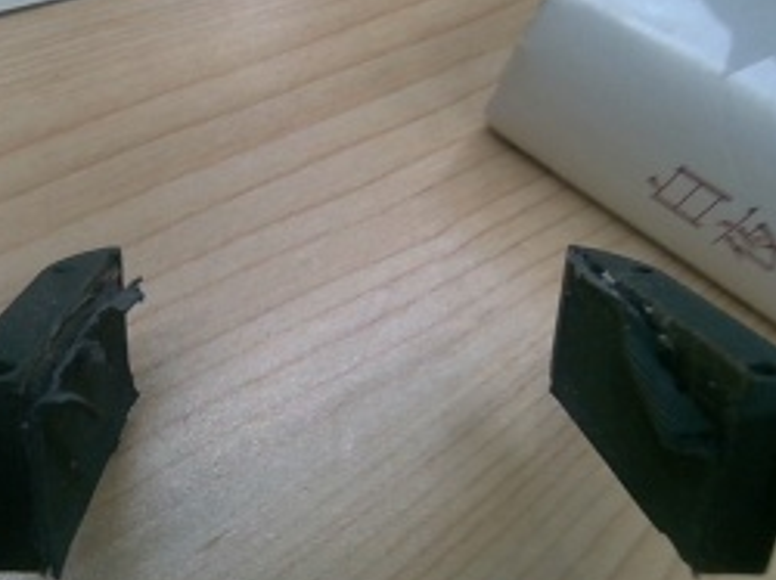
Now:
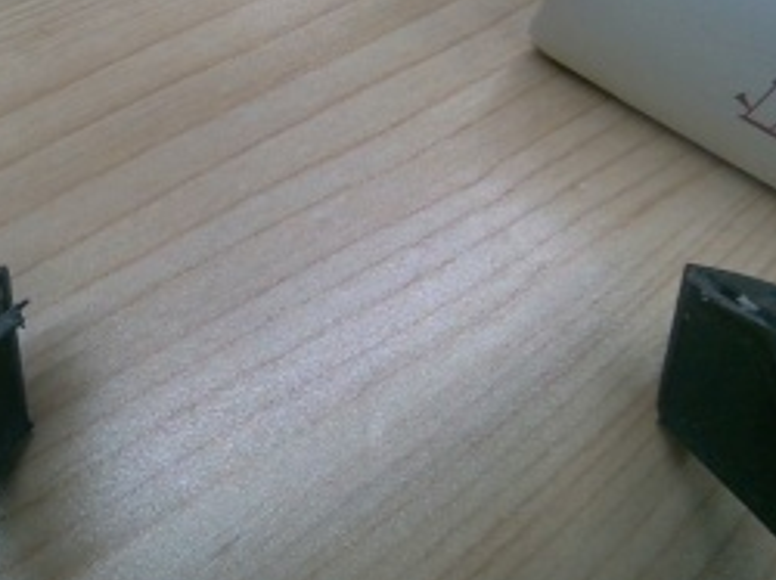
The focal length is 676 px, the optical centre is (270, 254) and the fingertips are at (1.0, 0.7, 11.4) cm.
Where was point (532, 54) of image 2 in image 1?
[485, 131]
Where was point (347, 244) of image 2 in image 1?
[324, 282]
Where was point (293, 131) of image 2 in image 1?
[280, 182]
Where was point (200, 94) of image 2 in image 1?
[198, 143]
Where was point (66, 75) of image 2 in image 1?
[78, 118]
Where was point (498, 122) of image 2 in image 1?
[456, 187]
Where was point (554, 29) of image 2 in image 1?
[504, 112]
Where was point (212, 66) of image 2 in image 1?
[210, 120]
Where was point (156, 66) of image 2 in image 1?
[160, 116]
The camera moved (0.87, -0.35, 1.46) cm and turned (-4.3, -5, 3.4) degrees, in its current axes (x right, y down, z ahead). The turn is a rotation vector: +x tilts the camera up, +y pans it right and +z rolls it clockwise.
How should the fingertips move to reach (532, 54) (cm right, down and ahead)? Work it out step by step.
Same point in image 1: (485, 131)
Lens distortion: small
Corrected for the turn = (485, 131) rotated by (4.3, 5, -3.4) degrees = (547, 58)
Shift in x = 547 − 532 = 15 px
Pixels from centre = 547 − 270 = 277 px
Depth = (focal length × move right − pixels from centre × move ahead) ÷ shift = (676 × 0.87 − 277 × 1.46) ÷ 15 = (588.12 − 404.42) ÷ 15 = 183.7 ÷ 15 = 12.2 cm
Right of the camera = (x − centre x) × depth ÷ focal length = (532 − 270) × 12.2 ÷ 676 = 4.7 cm
Down from the camera = (y − centre y) × depth ÷ focal length = (54 − 254) × 12.2 ÷ 676 = -3.6 cm
Offset = (right, down, depth) − fingertips = (4.7, -3.6, 12.2) − (1.0, 0.7, 11.4) = (3.7, -4.3, 0.8) cm
Would closing now pinch that exact spot? no
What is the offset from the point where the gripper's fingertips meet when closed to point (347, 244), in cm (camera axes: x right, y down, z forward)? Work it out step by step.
Same point in image 1: (324, 282)
Lens distortion: small
Corrected for the turn = (324, 282) rotated by (4.3, 5, -3.4) degrees = (384, 226)
Shift in x = 384 − 347 = 37 px
Pixels from centre = 384 − 270 = 114 px
Depth = (focal length × move right − pixels from centre × move ahead) ÷ shift = (676 × 0.87 − 114 × 1.46) ÷ 37 = (588.12 − 166.44) ÷ 37 = 421.68 ÷ 37 = 11.4 cm
Right of the camera = (x − centre x) × depth ÷ focal length = (347 − 270) × 11.4 ÷ 676 = 1.3 cm
Down from the camera = (y − centre y) × depth ÷ focal length = (244 − 254) × 11.4 ÷ 676 = -0.2 cm
Offset = (right, down, depth) − fingertips = (1.3, -0.2, 11.4) − (1.0, 0.7, 11.4) = (0.3, -0.9, 0.0) cm
Would closing now pinch that exact spot? yes
